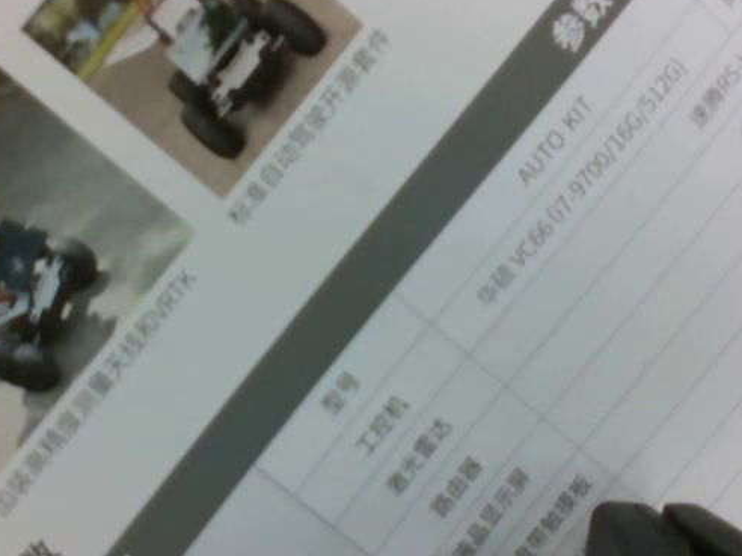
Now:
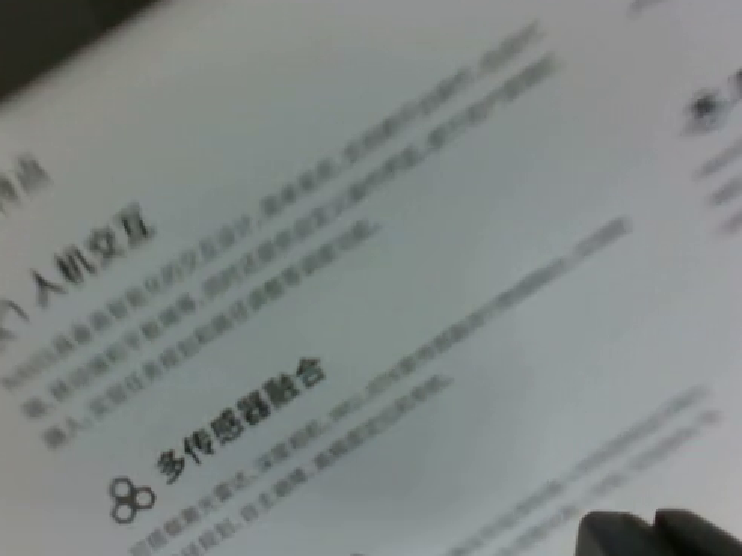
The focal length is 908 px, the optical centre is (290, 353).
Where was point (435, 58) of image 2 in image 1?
out of view
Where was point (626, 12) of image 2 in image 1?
out of view
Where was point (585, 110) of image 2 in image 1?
out of view
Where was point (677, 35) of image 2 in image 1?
out of view
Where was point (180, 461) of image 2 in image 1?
out of view
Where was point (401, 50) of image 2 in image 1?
out of view
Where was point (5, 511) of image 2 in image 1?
out of view
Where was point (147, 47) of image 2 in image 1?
out of view
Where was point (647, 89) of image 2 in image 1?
out of view
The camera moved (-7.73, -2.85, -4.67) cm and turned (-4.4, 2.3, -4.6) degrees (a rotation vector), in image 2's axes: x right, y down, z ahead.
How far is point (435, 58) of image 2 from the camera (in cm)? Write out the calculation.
Same point in image 1: out of view, so can't triangulate
Depth by eye ≈ 13.3 cm
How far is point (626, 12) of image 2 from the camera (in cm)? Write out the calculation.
Same point in image 1: out of view, so can't triangulate
Depth by eye ≈ 13.7 cm
